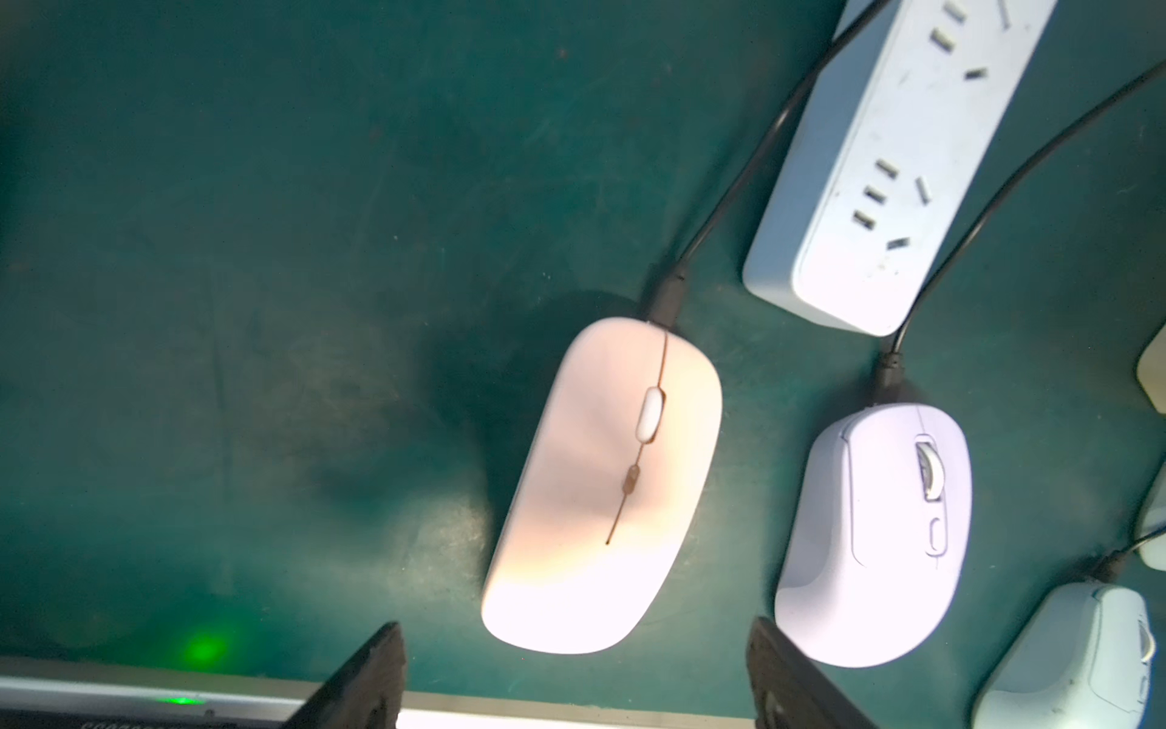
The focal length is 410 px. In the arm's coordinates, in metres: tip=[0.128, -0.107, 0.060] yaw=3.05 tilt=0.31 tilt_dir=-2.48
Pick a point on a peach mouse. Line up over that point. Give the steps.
Peach mouse: pixel (606, 492)
Where the gripper would land: (554, 552)
Offset right in the image: about 0.016 m
Offset up in the image: about 0.016 m
Image right, in the arm's axes = (cos(yaw), sin(yaw)) = (cos(3.05), sin(3.05)) = (-0.996, 0.091)
Image up, in the arm's axes = (-sin(yaw), cos(yaw)) = (-0.091, -0.996)
Move = offset right * image right + offset up * image up = 0.016 * (-0.996, 0.091) + 0.016 * (-0.091, -0.996) = (-0.017, -0.014) m
Target = tip + move = (0.128, -0.107) + (-0.017, -0.014) = (0.111, -0.121) m
Length of the move = sqrt((-0.017)^2 + (-0.014)^2) = 0.022 m
Lined up already (within 0.02 m)? 0.022 >= 0.02, so no
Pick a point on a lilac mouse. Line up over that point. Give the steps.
Lilac mouse: pixel (876, 536)
Where the gripper would land: (554, 552)
Offset right in the image: about 0.111 m
Offset up in the image: about -0.007 m (measured parallel to the ground, though from here the point appears above the landing spot)
Image right, in the arm's axes = (cos(yaw), sin(yaw)) = (cos(3.05), sin(3.05)) = (-0.996, 0.091)
Image up, in the arm's axes = (-sin(yaw), cos(yaw)) = (-0.091, -0.996)
Move = offset right * image right + offset up * image up = 0.111 * (-0.996, 0.091) + (-0.007) * (-0.091, -0.996) = (-0.110, 0.017) m
Target = tip + move = (0.128, -0.107) + (-0.110, 0.017) = (0.018, -0.090) m
Length of the move = sqrt((-0.110)^2 + 0.017^2) = 0.111 m
Lined up already (within 0.02 m)? 0.111 >= 0.02, so no
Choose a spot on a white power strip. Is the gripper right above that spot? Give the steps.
White power strip: pixel (883, 157)
Where the gripper would land: (554, 552)
Offset right in the image: about 0.087 m
Offset up in the image: about 0.102 m
Image right, in the arm's axes = (cos(yaw), sin(yaw)) = (cos(3.05), sin(3.05)) = (-0.996, 0.091)
Image up, in the arm's axes = (-sin(yaw), cos(yaw)) = (-0.091, -0.996)
Move = offset right * image right + offset up * image up = 0.087 * (-0.996, 0.091) + 0.102 * (-0.091, -0.996) = (-0.096, -0.094) m
Target = tip + move = (0.128, -0.107) + (-0.096, -0.094) = (0.032, -0.201) m
Length of the move = sqrt((-0.096)^2 + (-0.094)^2) = 0.134 m
Lined up (within 0.02 m)? 0.134 >= 0.02, so no
